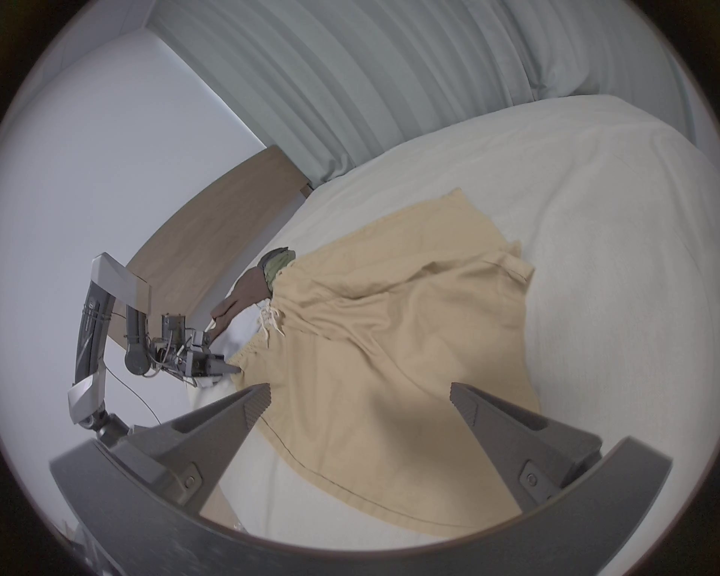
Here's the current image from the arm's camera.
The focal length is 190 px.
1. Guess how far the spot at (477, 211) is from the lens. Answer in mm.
245 mm
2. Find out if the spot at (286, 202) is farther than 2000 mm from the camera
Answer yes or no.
no
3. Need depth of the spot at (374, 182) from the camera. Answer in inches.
25.5 in
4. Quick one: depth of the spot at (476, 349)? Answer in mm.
145 mm
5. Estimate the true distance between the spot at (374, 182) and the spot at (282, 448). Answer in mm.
750 mm
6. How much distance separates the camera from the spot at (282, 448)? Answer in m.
0.180 m
